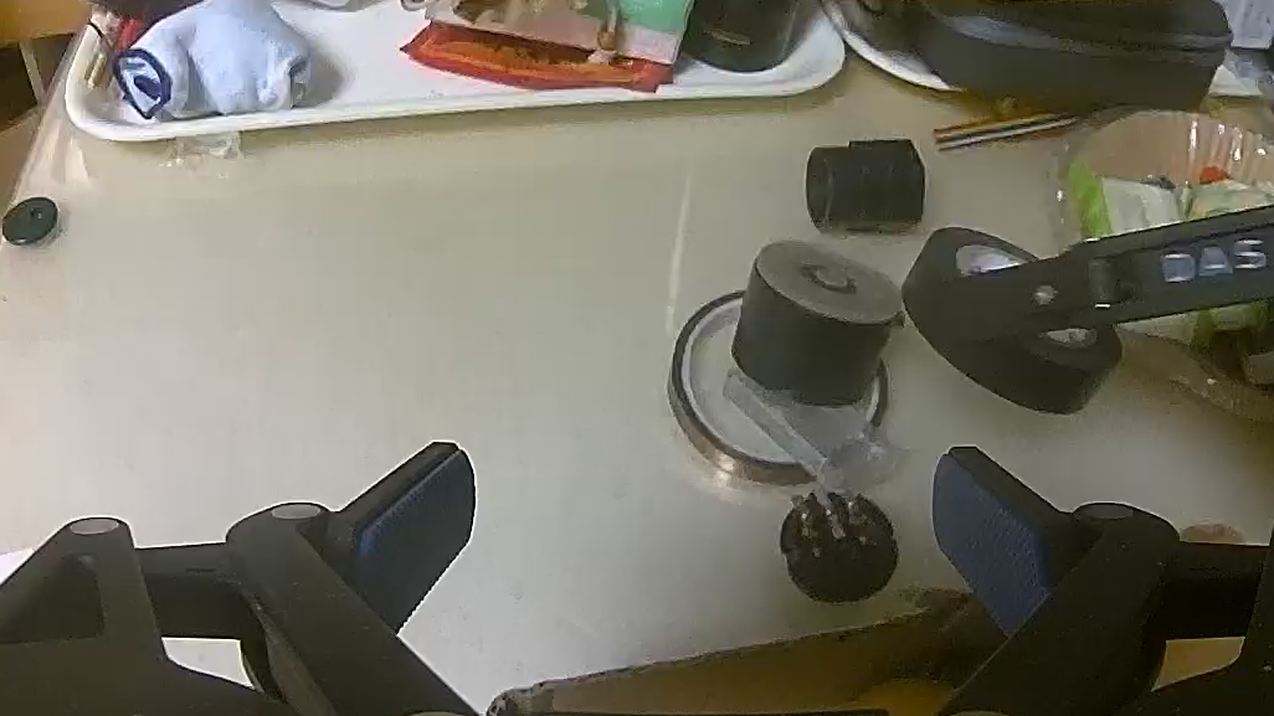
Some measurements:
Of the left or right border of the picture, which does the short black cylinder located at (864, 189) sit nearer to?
right

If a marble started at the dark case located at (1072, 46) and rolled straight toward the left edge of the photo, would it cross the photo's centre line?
yes

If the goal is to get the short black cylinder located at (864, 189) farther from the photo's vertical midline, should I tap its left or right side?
left

